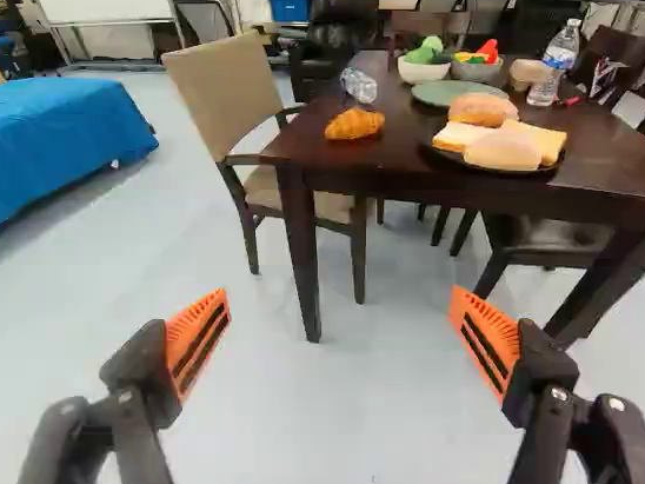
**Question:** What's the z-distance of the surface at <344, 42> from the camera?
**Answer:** Around 2.732 m

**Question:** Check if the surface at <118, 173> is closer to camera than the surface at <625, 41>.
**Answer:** No

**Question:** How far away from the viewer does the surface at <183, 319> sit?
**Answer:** Around 0.150 m

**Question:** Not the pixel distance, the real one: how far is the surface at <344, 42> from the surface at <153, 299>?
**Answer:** Around 2.840 m

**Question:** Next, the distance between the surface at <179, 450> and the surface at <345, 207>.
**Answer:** Around 0.823 m

